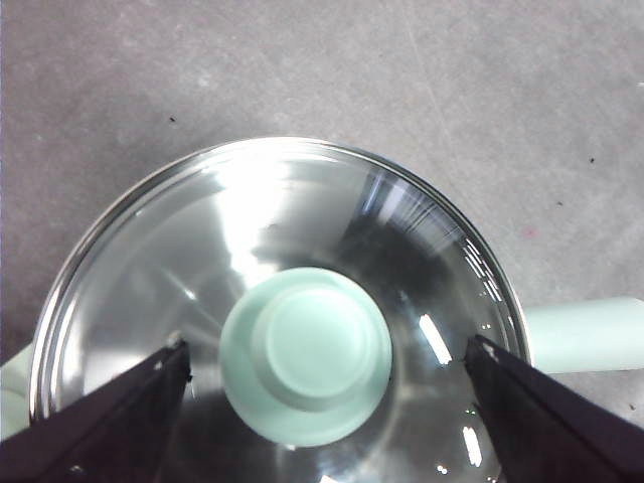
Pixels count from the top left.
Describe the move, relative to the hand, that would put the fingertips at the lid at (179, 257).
2.1 in to the left, 0.4 in up, 1.6 in forward.
